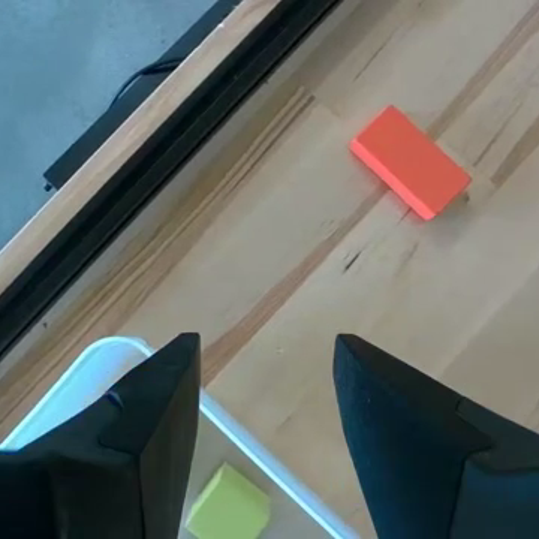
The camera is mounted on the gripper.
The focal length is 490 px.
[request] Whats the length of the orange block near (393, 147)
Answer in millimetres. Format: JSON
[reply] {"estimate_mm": 60}
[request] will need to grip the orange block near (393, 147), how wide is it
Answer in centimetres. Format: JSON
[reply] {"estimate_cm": 3}
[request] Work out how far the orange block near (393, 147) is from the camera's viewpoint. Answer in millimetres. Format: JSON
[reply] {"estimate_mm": 262}
